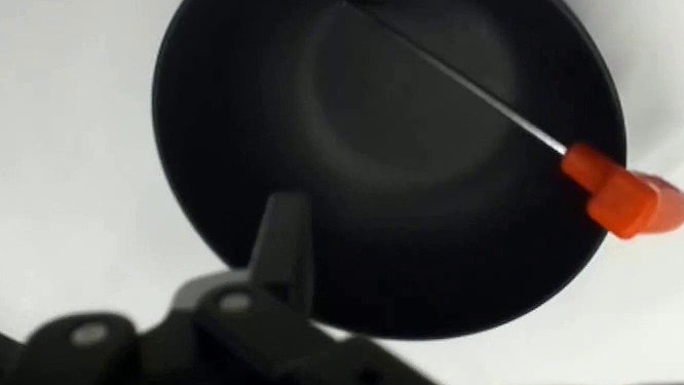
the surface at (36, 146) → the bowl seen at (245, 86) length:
11.3 centimeters
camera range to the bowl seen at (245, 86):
23.5 centimeters
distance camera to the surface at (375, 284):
24.8 centimeters
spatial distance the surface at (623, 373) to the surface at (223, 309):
20.4 centimeters
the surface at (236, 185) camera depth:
24.3 centimeters
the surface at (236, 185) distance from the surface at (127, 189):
7.4 centimeters
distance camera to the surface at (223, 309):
10.9 centimeters
